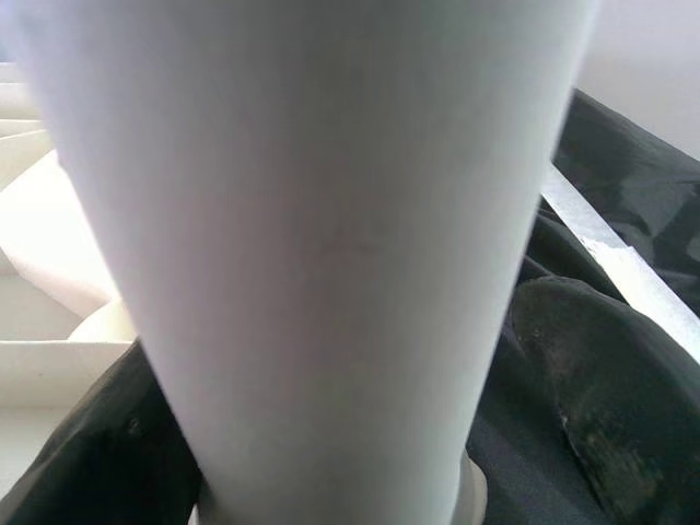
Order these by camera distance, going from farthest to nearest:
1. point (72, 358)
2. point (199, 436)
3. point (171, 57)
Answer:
point (72, 358), point (199, 436), point (171, 57)

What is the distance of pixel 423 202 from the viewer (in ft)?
0.16

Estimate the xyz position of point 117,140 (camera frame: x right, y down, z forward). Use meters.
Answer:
(-0.023, -0.012, 0.045)

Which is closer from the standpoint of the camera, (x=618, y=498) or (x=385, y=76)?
(x=385, y=76)

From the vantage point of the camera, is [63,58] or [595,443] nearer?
[63,58]

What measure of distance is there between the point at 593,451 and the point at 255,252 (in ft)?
0.20

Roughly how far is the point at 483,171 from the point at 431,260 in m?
0.01

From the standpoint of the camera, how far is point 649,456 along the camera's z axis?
0.200 ft

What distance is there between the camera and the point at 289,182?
1.72 inches

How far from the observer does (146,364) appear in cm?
6.6

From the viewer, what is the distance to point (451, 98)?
0.144ft

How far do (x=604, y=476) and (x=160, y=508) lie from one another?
64 mm

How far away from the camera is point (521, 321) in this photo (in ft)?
0.30

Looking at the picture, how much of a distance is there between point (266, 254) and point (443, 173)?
21 mm

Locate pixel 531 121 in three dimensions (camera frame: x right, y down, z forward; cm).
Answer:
(2.2, -1.6, 5.3)

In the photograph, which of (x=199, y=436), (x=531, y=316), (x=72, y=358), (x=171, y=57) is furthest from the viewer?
(x=72, y=358)

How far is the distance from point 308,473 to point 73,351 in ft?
0.36

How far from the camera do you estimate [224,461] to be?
0.203 feet

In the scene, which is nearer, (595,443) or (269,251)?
(269,251)

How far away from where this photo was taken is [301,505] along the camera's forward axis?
0.205 feet

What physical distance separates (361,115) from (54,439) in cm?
5.7

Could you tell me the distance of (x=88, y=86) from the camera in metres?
0.04

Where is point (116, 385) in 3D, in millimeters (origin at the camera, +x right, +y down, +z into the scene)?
(-33, 18, 63)
